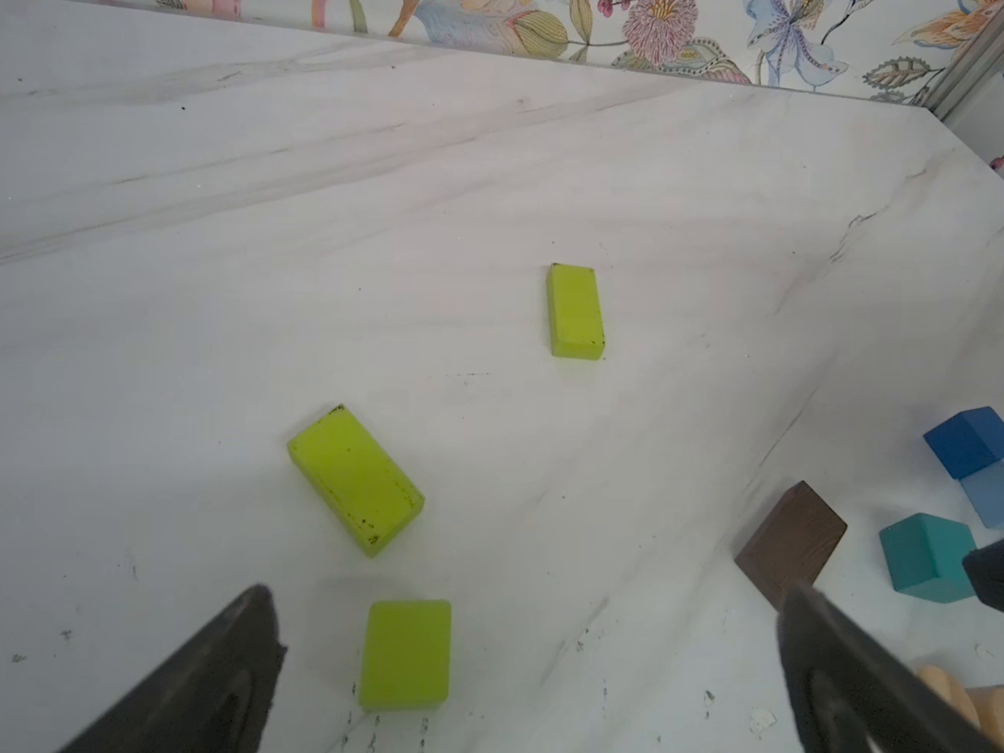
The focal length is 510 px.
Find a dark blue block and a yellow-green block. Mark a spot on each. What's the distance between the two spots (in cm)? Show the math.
Dark blue block: pixel (970, 442), depth ≈ 31.6 cm
Yellow-green block: pixel (337, 455), depth ≈ 23.2 cm
Offset across the image ≈ 35.9 cm
Depth offset = 31.6 − 23.2 = 8.4 cm
Distance = √(offset across the image² + depth offset²) = √(35.9² + 8.4²) = 36.9 cm
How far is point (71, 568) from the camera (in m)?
0.198
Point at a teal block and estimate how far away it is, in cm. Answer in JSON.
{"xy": [929, 543], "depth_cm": 25.9}
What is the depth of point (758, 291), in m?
0.390
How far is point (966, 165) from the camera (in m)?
0.617
